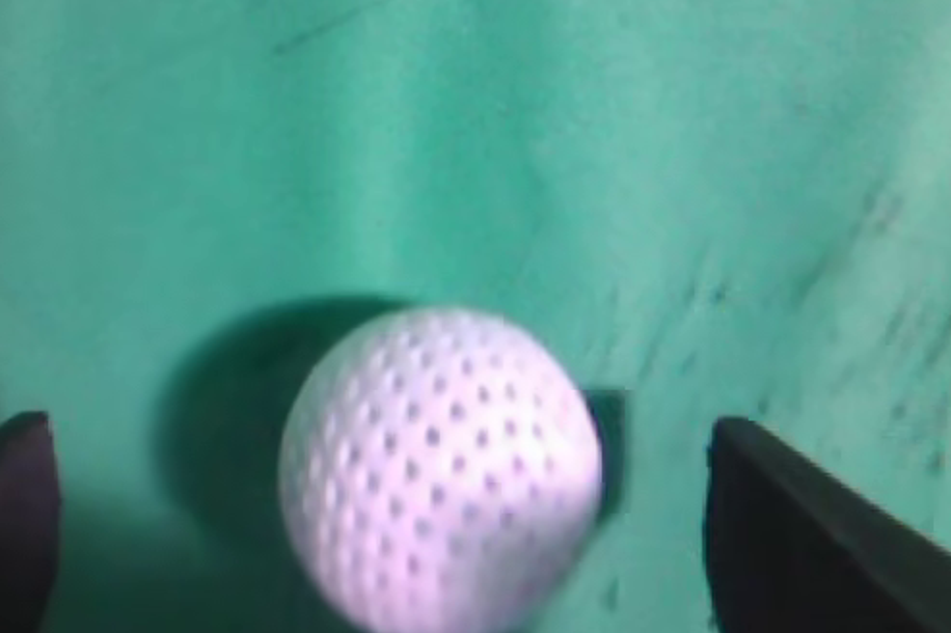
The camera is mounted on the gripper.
### Estimate the distance from the camera to the ball.
1: 64 mm
2: 109 mm
2

### I'm about to grab the ball. How wide is it?
1: 26 mm
2: 39 mm
2

